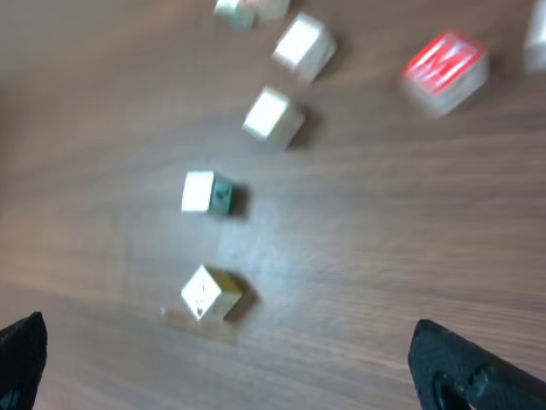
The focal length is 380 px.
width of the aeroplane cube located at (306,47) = 40 millimetres
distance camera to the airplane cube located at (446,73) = 222 millimetres
